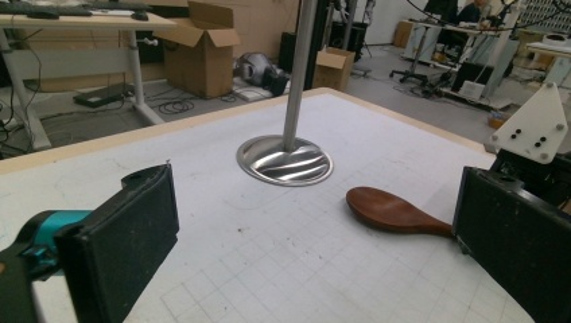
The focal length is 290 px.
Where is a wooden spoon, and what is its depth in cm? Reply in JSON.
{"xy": [379, 207], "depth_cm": 35.3}
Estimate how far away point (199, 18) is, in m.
2.375
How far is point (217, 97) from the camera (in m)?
2.368
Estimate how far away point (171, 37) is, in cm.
212.3
